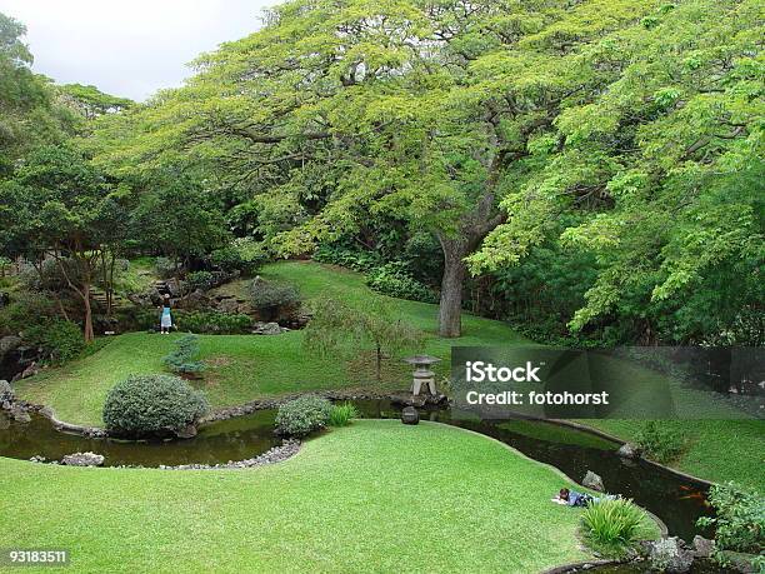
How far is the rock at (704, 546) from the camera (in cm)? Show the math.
Endpoints: (700, 535), (700, 556)
Real size: about 26.4 cm
Size in the image = 556 - 535 = 21 px
Focal length: about 660 px
Distance from the camera = focal length * real size / size in the image = 660 * 26.4 / 21 = 829.7 cm
